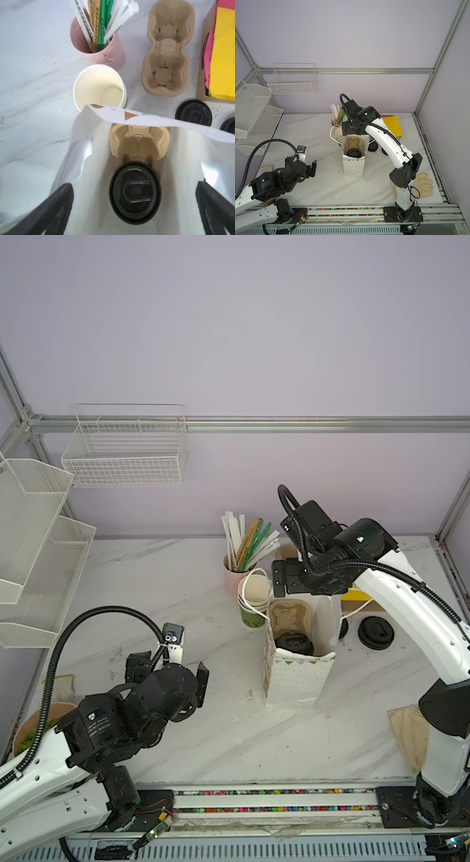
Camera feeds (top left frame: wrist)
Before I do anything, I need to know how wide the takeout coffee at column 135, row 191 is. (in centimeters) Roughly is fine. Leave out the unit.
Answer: 8
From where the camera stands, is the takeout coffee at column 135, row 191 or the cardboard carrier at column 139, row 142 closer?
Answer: takeout coffee
